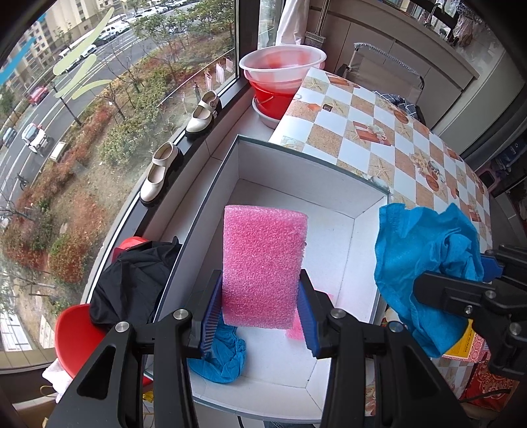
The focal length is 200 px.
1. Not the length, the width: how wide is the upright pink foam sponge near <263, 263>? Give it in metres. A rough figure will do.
0.04 metres
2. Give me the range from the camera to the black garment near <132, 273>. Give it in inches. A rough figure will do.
Approximately 16 inches.
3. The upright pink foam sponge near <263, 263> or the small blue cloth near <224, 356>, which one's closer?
That would be the upright pink foam sponge.
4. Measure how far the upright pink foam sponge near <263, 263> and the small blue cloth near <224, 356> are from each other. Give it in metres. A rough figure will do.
My estimate is 0.17 metres.
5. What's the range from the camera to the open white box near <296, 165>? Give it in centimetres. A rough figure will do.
It's roughly 24 centimetres from the lens.
